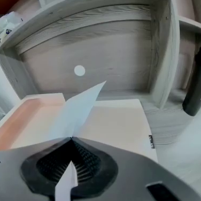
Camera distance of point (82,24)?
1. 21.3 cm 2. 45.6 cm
1
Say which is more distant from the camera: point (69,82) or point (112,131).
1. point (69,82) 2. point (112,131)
1
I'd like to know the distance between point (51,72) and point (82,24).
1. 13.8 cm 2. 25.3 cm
2
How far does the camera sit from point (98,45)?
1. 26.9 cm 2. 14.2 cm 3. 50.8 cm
1
